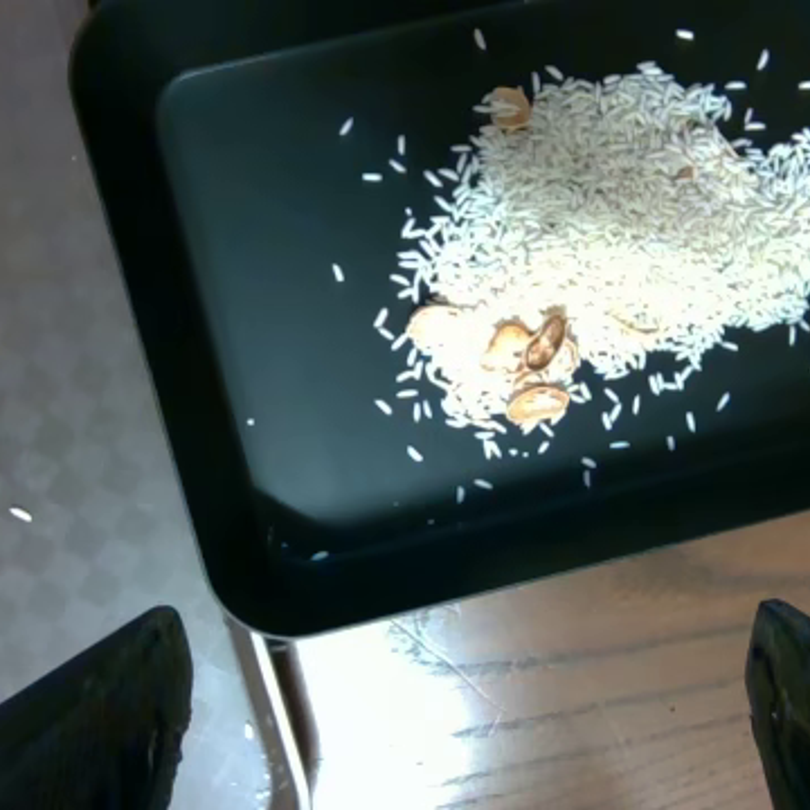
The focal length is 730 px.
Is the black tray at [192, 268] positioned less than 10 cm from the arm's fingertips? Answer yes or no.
no

